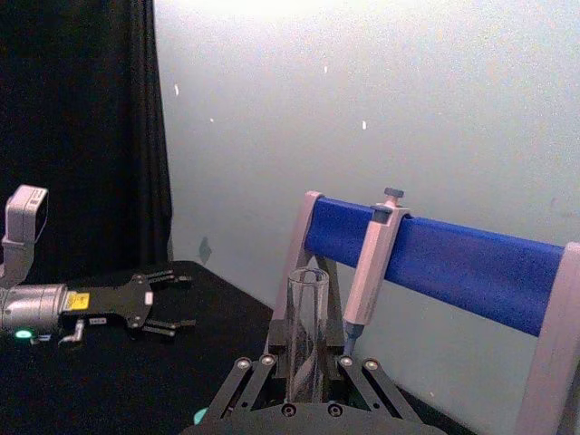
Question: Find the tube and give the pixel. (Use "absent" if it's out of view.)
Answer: (x=307, y=317)

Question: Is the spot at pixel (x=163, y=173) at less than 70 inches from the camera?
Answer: Yes

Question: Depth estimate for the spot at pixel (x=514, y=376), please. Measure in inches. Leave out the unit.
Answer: 15.5

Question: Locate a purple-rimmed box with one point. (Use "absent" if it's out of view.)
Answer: absent

